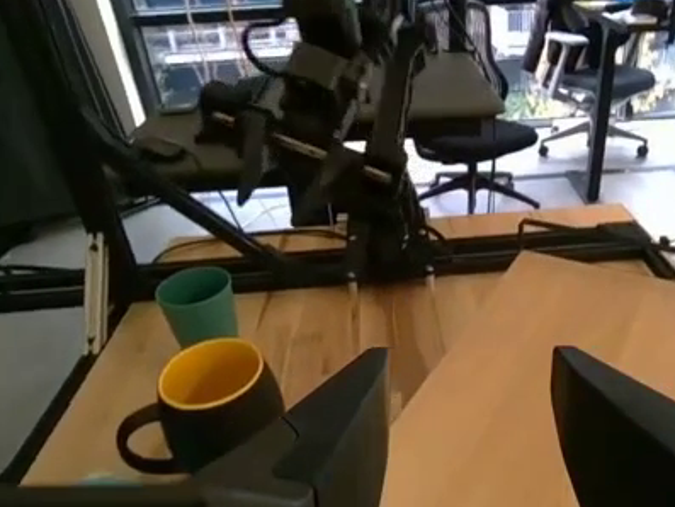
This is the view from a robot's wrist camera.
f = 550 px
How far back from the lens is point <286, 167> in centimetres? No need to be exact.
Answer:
53 cm
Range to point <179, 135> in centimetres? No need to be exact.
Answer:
125 cm
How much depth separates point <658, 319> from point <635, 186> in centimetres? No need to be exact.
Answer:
252 cm
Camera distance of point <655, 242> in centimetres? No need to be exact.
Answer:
74 cm
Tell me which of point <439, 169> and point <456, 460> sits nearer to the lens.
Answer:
point <456, 460>
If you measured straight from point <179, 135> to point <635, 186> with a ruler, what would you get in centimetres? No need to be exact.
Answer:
262 cm
